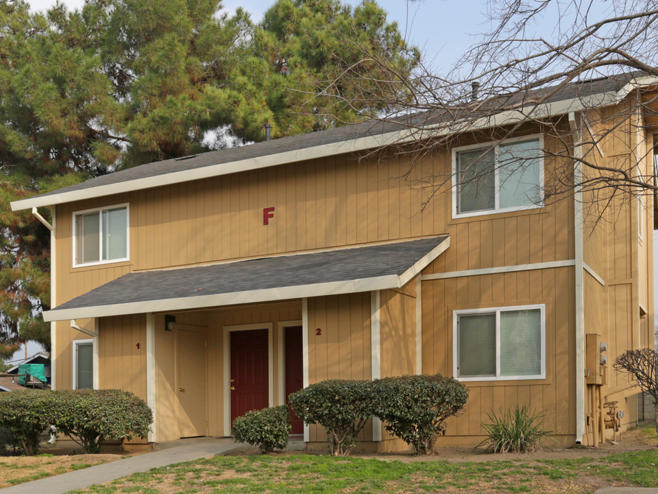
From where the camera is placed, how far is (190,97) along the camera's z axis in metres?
25.1

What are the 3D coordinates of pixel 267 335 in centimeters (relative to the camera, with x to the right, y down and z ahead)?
(-116, 167, 1487)

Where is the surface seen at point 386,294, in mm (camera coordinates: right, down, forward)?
(862, 718, 11815)

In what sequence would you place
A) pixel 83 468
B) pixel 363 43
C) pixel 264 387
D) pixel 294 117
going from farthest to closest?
pixel 294 117 > pixel 264 387 > pixel 83 468 > pixel 363 43

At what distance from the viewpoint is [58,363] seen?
16.1 m

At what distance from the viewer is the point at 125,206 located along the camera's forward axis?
16.2 m

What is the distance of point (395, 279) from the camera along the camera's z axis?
35.7 ft

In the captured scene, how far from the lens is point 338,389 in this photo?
1095 cm

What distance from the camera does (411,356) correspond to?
12.5 m

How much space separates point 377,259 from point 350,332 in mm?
1214

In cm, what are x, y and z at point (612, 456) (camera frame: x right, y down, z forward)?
(361, 267, 999)

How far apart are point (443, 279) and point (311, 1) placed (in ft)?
58.0

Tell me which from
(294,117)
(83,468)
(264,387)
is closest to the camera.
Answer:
(83,468)

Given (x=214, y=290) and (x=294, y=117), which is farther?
(x=294, y=117)

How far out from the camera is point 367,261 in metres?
12.3

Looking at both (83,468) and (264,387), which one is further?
(264,387)

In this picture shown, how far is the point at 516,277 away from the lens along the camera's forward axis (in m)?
12.1

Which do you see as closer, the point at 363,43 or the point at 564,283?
the point at 363,43

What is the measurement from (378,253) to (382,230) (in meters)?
0.77

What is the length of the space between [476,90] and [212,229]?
27.5ft

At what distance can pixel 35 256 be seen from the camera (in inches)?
935

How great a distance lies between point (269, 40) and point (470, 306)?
654 inches

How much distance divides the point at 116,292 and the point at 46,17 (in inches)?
626
